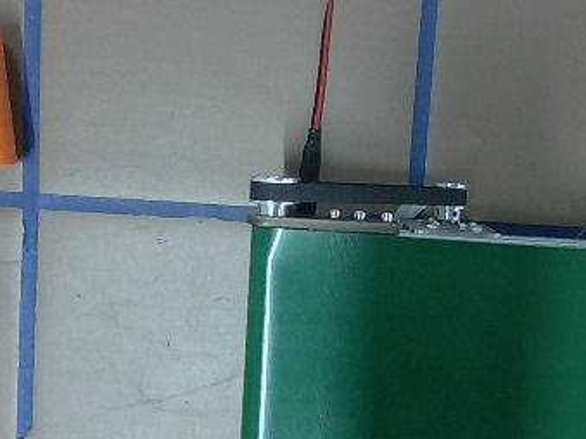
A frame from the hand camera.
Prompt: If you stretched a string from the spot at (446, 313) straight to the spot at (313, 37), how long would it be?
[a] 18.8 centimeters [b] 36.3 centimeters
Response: [a] 18.8 centimeters

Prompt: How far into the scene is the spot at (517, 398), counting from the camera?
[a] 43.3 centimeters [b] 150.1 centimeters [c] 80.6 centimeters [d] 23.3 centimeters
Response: [a] 43.3 centimeters

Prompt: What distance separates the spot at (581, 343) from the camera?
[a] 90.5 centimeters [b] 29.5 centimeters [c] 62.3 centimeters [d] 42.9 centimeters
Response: [d] 42.9 centimeters

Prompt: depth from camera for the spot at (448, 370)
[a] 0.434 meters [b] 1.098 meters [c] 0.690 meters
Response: [a] 0.434 meters

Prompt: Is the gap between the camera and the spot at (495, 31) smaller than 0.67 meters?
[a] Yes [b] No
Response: [a] Yes

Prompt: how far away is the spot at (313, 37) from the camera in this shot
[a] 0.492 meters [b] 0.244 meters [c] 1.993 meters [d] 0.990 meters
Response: [a] 0.492 meters

